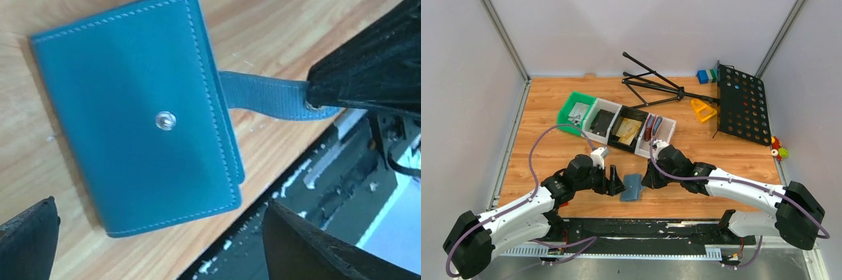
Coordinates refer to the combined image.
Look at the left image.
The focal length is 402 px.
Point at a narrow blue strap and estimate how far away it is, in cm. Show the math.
Position in the image: (264, 93)
Endpoints: (276, 119), (281, 80)
Span in the image = sqrt((281 - 276)**2 + (119 - 80)**2) = 39 px
Actual span ~ 1.7 cm
Distance = focal length * actual span / span in the image = 402 * 1.7 / 39 = 17.5 cm
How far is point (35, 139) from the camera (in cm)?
18.7
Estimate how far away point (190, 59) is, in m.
0.176
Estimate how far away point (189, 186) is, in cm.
19.2
